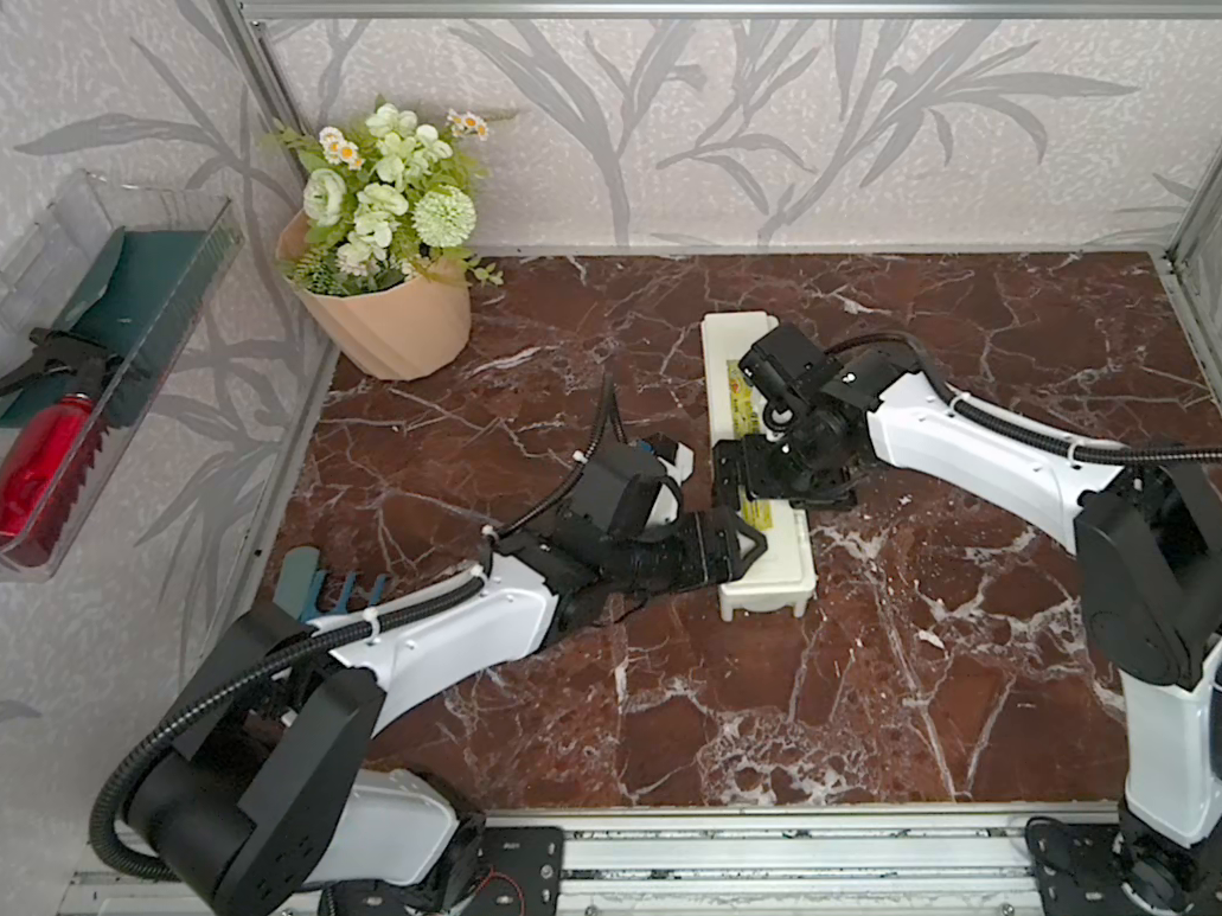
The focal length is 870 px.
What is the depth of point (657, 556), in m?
0.757
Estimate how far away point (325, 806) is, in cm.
44.2
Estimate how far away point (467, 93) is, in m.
1.073
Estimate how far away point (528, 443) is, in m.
1.044
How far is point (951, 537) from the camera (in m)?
0.959
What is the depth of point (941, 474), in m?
0.625
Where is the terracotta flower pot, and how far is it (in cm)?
(418, 326), 97.0 cm
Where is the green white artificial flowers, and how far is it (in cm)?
(386, 205), 88.0 cm
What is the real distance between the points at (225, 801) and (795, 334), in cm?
49.9
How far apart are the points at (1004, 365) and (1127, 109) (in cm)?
36.0
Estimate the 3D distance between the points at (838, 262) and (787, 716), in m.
0.613
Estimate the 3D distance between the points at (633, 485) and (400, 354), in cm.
46.6
